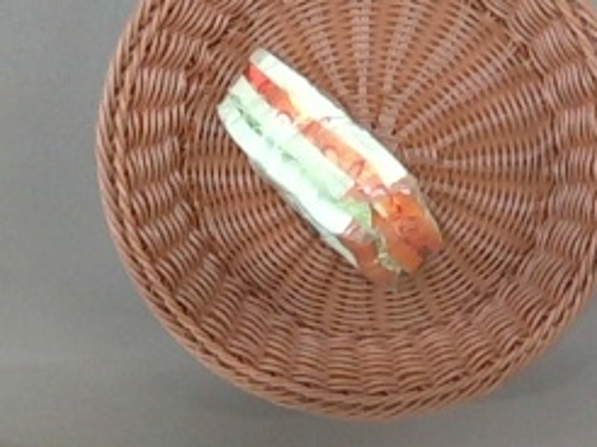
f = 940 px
Can you estimate how wide the sandwich seen at x=331, y=159 actually is?
1) 0.3 inches
2) 0.5 inches
3) 2.0 inches
4) 1.0 inches

3) 2.0 inches

Give the depth of the basket seen at x=175, y=261 relative to the camera.
1) 21.4 inches
2) 13.8 inches
3) 8.9 inches

1) 21.4 inches

What's the depth of the sandwich seen at x=331, y=159 in this frame?
1) 8.6 inches
2) 18.2 inches

2) 18.2 inches

